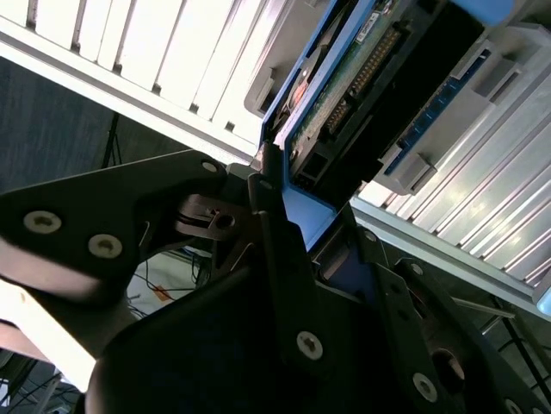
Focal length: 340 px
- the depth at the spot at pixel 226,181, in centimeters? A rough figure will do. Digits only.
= 11
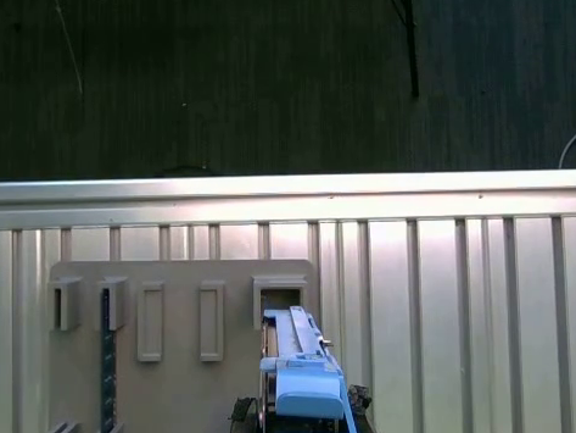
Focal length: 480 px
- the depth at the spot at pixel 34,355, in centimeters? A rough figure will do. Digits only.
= 37
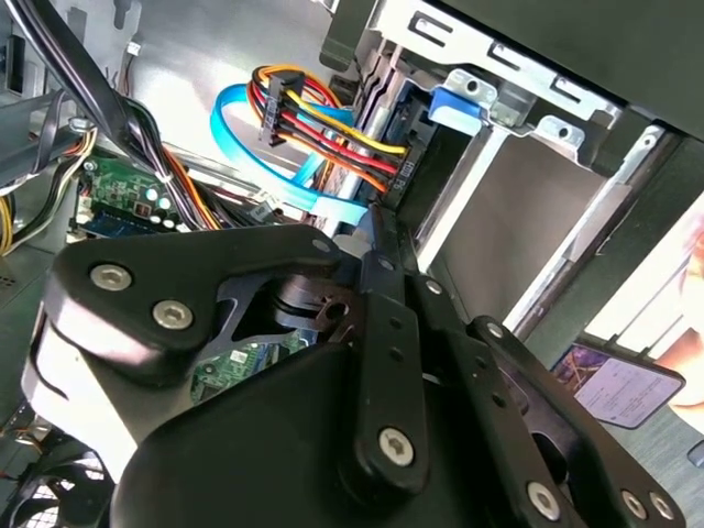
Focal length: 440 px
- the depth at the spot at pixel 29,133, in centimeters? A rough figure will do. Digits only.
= 22
